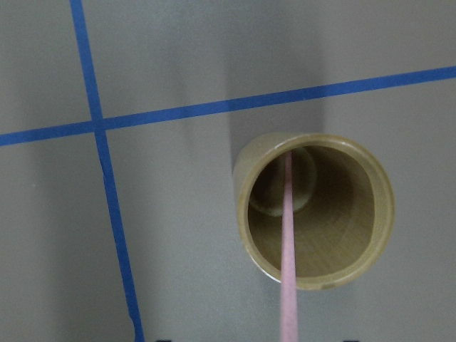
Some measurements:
Compared to 100 mm, is the tan cup wider? Reply YES or NO.

NO.

What distance separates the tan cup from the camera? Report lengths in mm.

225 mm or so.

